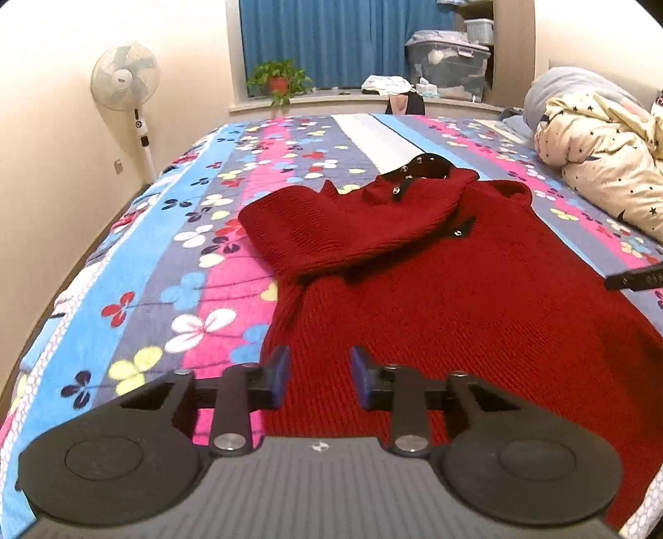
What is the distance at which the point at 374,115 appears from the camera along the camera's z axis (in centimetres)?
136.5

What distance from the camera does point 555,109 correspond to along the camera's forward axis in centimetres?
62.7

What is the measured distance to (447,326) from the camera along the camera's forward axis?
29.2 cm

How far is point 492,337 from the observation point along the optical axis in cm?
27.3

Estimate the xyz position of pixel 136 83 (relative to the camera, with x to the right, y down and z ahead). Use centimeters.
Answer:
(-104.8, -109.4, 124.8)

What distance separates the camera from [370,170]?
0.706m

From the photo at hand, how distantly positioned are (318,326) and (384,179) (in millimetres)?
386

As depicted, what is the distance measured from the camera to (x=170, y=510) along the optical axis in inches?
1.47

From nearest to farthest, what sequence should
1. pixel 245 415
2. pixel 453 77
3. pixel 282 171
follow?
pixel 245 415
pixel 282 171
pixel 453 77

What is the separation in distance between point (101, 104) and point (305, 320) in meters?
1.925

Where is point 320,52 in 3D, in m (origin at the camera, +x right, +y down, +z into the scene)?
(-0.011, -1.810, 2.011)

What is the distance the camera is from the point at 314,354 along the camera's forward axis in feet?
0.880

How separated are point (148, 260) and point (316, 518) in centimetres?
48.3

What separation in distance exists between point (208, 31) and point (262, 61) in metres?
0.735

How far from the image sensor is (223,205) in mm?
583

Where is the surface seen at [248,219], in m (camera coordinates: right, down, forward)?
(-0.107, -0.083, 0.434)

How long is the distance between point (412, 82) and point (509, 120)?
1.097 metres

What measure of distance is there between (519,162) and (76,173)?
1.995 m

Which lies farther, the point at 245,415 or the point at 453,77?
the point at 453,77

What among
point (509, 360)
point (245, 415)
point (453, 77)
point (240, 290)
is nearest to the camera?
point (245, 415)

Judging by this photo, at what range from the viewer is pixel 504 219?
0.430 meters

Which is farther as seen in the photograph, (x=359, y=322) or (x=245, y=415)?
(x=359, y=322)

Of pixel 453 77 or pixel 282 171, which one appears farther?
pixel 453 77
